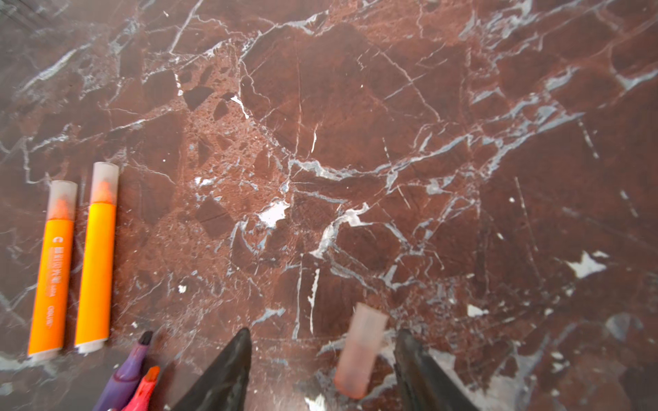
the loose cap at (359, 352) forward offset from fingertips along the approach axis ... 12 mm
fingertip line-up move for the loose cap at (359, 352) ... 21 mm right, 26 mm down
